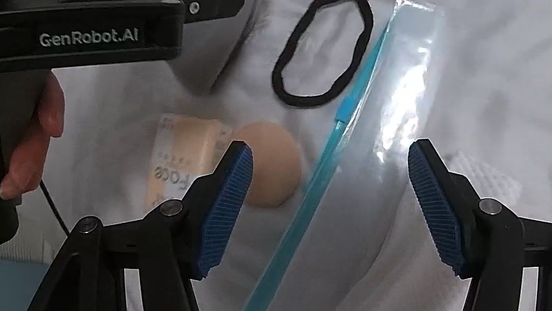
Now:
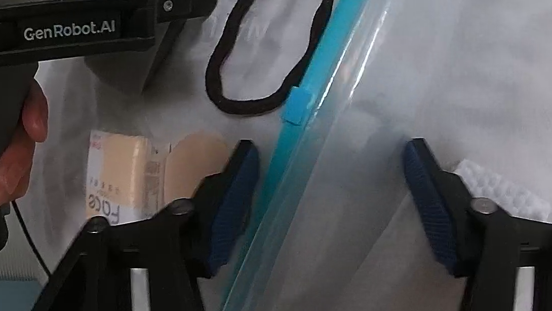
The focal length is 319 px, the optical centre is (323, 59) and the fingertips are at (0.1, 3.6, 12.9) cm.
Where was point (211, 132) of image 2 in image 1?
[271, 120]
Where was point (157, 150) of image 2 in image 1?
[224, 132]
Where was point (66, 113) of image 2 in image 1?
[125, 102]
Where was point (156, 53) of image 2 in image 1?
[228, 55]
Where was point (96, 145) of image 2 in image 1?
[166, 126]
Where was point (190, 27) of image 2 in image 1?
[253, 38]
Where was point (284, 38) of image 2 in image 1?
[333, 54]
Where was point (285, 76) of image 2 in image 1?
[333, 82]
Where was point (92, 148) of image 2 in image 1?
[161, 129]
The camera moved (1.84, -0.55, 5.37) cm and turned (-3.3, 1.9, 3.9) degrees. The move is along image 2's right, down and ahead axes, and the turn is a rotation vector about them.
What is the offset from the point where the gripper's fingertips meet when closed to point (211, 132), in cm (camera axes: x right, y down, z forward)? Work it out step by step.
Same point in image 1: (271, 120)
Lens distortion: too large to triangulate
Estimated depth ≈ 14.5 cm
Right of the camera ≈ -5.4 cm
Down from the camera ≈ 3.5 cm
Offset = (right, down, depth) - fingertips = (-5.4, 3.5, 14.5) - (0.1, 3.6, 12.9) = (-5.5, -0.1, 1.6) cm
Between the fingers? no
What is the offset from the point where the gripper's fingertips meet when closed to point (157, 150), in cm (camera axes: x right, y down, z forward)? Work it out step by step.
Same point in image 1: (224, 132)
Lens distortion: too large to triangulate
Estimated depth ≈ 14.0 cm
Right of the camera ≈ -8.4 cm
Down from the camera ≈ 4.6 cm
Offset = (right, down, depth) - fingertips = (-8.4, 4.6, 14.0) - (0.1, 3.6, 12.9) = (-8.5, 1.0, 1.1) cm
Between the fingers? no
